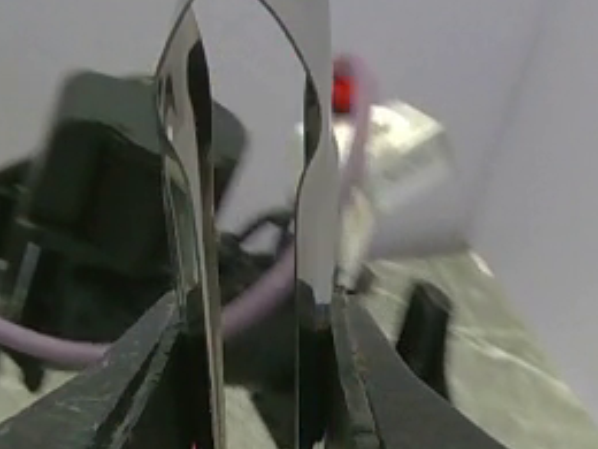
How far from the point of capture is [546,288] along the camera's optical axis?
0.81 meters

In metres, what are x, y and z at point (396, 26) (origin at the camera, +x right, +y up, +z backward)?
(0.082, 0.168, -0.761)

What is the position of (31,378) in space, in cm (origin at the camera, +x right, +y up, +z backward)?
(-10.6, -6.0, -35.7)

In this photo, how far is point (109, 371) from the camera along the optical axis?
0.11m

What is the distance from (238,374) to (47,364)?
82mm

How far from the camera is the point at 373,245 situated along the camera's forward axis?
2.919ft

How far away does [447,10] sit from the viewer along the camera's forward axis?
76.8 centimetres

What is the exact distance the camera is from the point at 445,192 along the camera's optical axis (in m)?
0.89

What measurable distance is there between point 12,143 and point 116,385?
64.9cm

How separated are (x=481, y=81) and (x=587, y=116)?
112 mm

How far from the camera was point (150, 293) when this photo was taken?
0.34 m

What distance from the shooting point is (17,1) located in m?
0.64

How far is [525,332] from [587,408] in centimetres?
9.2

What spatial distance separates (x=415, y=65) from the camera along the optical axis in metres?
0.79

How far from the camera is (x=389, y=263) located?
0.87 meters

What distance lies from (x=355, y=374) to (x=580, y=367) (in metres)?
0.71

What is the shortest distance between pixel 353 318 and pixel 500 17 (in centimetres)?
70.9

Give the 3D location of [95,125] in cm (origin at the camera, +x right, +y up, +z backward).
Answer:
(-6.8, 3.3, -30.0)
